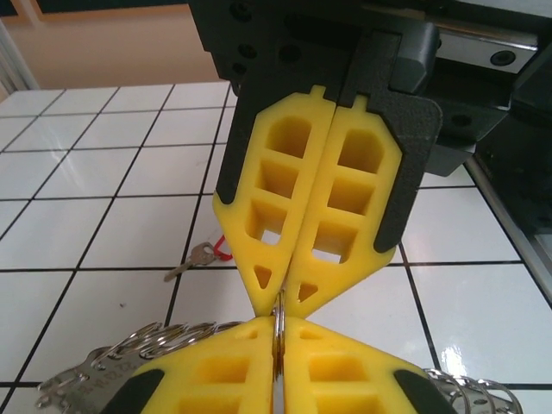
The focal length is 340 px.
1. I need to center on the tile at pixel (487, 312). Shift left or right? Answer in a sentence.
To grasp the tile at pixel (487, 312), the jaws have to slide right.
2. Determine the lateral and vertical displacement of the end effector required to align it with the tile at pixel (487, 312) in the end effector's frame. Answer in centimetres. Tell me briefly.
Shift 16.3 centimetres right and 11.6 centimetres down.
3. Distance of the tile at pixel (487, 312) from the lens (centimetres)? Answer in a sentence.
Looking through the camera, the tile at pixel (487, 312) is about 26.1 centimetres away.
